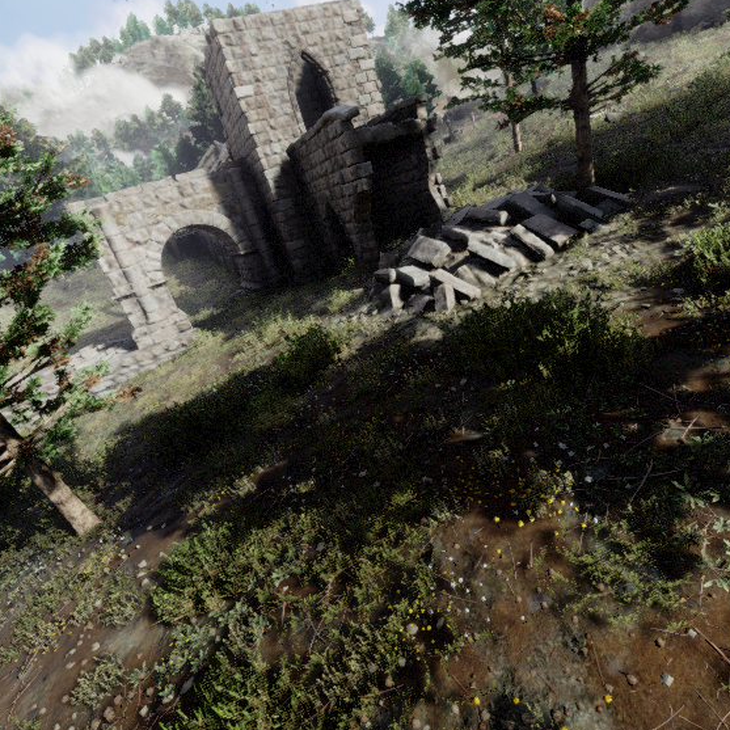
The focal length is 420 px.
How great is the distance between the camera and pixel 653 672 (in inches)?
106

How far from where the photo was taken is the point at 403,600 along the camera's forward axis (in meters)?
3.51

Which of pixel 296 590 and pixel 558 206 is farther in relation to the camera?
pixel 558 206

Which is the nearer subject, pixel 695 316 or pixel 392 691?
pixel 392 691

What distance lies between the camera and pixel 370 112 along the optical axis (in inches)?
699

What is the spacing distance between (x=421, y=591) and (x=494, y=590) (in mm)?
630

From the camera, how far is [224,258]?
95.8 ft

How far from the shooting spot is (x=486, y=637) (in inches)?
125

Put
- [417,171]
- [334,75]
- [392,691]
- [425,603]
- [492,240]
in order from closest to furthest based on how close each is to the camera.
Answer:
[392,691] < [425,603] < [492,240] < [417,171] < [334,75]

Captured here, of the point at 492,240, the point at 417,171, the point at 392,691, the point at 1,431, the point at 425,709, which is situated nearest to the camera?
the point at 425,709

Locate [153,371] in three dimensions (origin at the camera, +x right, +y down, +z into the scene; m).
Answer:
(-8.35, 0.23, 16.66)

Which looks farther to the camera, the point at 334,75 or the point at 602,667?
the point at 334,75

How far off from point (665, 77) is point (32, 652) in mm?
28146

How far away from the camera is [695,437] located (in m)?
3.88

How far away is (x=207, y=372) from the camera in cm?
1398

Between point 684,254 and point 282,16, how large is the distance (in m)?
16.6

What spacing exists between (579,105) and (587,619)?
1114 centimetres

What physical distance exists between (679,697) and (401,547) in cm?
226

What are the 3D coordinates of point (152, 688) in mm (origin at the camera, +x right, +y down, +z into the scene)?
(-2101, 3198, 4204)

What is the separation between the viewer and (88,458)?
12.1 metres

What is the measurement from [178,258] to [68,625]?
33.5m

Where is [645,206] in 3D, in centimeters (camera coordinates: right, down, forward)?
(601, -341, 890)

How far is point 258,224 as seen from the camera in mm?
19288
